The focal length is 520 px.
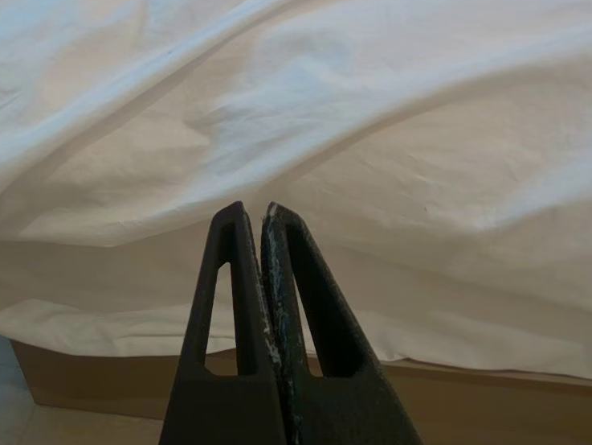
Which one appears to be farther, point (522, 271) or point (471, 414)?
point (471, 414)

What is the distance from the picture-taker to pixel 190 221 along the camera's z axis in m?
0.36

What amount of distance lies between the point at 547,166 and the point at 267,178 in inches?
7.14

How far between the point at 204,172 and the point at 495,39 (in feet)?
0.70

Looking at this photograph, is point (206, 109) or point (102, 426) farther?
point (102, 426)

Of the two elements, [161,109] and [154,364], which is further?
[154,364]

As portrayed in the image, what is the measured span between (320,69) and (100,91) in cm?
15.3

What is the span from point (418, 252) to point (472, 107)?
103mm

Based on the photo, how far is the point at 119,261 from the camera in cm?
46.9

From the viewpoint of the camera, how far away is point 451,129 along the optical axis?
13.71 inches

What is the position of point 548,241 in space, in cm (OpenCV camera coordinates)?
(16.7, 1.3, 37.4)

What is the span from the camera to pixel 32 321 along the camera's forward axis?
0.51 metres

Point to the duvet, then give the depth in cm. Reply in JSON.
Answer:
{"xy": [220, 95], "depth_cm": 35.7}

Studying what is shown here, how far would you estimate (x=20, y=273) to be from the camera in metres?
0.49

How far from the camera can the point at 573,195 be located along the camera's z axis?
36.1cm

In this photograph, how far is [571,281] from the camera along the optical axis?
39.7cm

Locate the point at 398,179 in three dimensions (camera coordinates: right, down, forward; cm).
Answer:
(6.4, -2.8, 35.0)

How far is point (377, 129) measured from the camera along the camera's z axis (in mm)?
340
